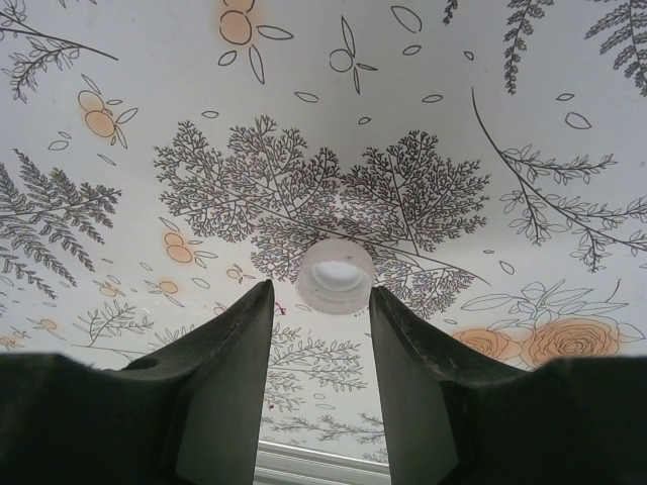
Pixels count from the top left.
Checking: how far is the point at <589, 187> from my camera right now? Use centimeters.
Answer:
About 13.0 centimeters.
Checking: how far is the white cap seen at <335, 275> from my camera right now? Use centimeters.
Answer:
About 15.9 centimeters.
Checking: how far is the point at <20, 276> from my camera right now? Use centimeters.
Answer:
About 19.5 centimeters.
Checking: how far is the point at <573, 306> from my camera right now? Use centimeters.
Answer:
About 16.3 centimeters.
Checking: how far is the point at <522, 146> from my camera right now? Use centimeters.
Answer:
About 12.5 centimeters.
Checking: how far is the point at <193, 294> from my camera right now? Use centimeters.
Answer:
About 18.8 centimeters.
